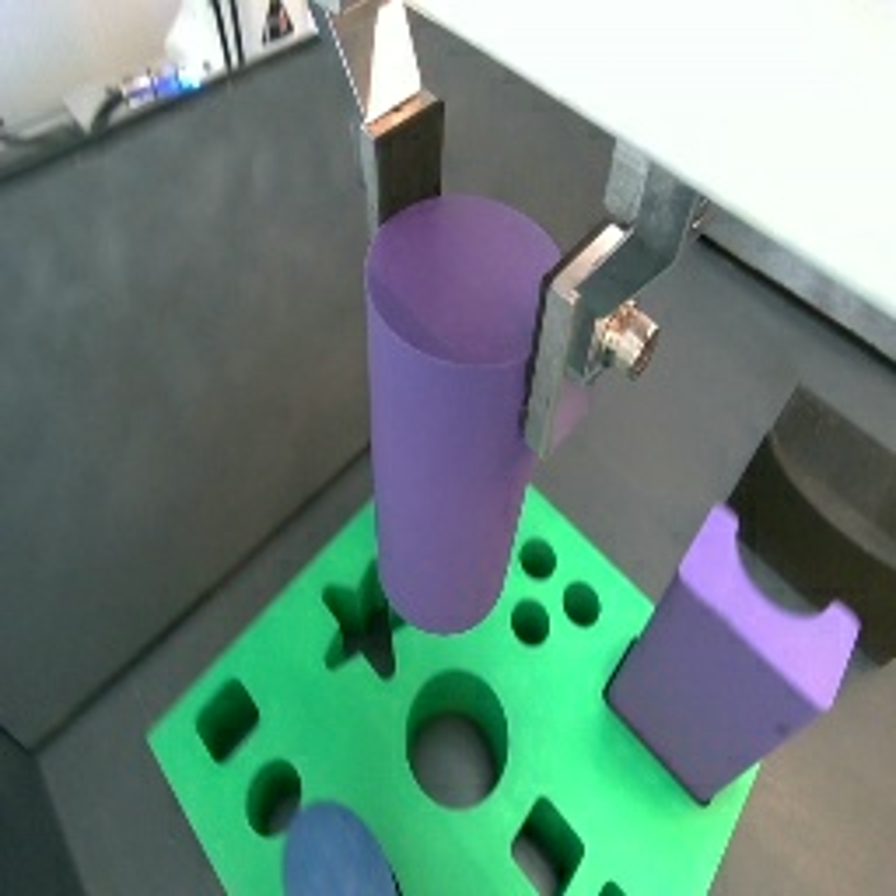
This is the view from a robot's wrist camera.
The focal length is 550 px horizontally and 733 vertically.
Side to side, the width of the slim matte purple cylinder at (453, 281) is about 0.04 m.
